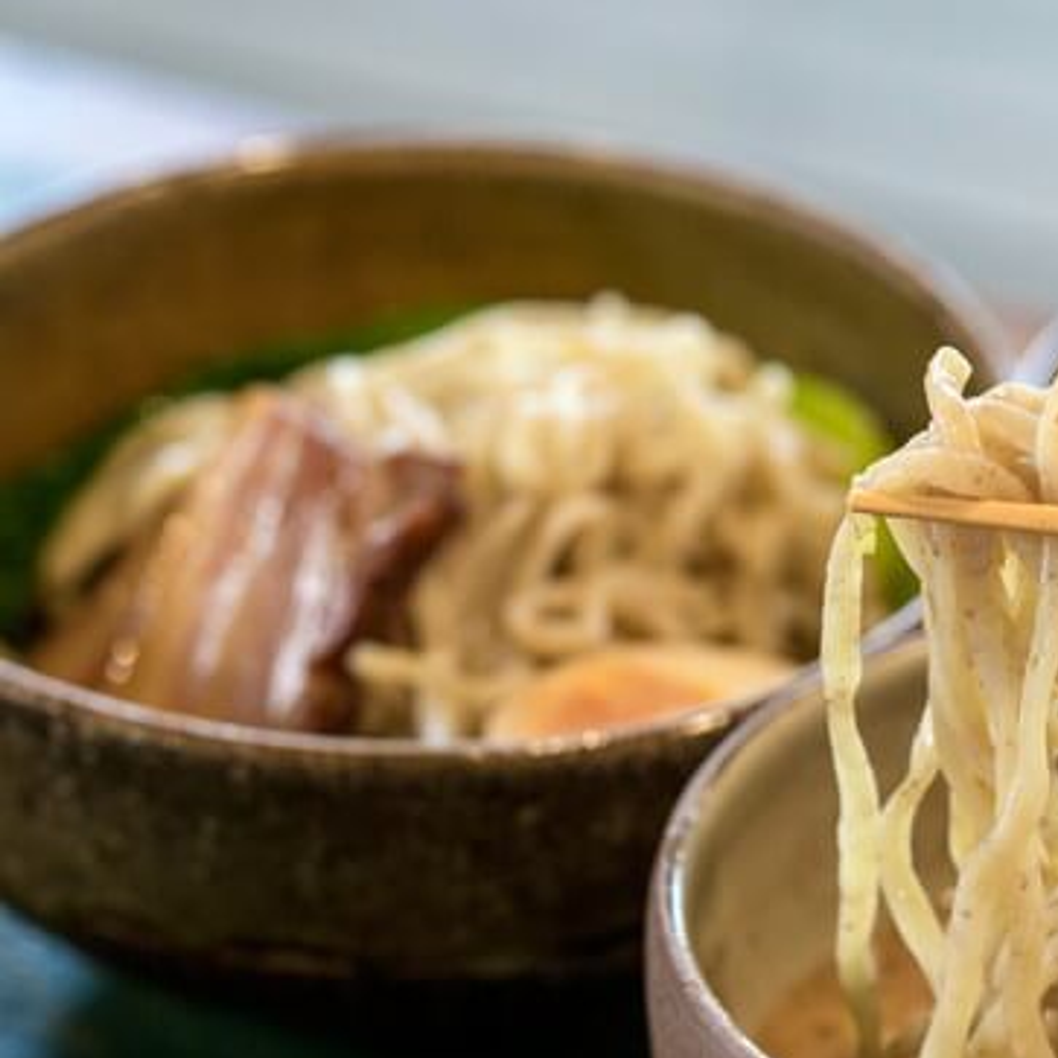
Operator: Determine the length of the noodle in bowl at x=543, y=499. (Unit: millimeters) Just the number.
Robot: 129
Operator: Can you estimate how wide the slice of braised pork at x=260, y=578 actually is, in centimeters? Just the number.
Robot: 4.4
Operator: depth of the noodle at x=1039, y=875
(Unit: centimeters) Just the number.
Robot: 48.2
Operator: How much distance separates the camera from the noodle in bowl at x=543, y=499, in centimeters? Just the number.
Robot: 62.4
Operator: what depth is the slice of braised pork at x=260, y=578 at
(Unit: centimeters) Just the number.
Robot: 60.9
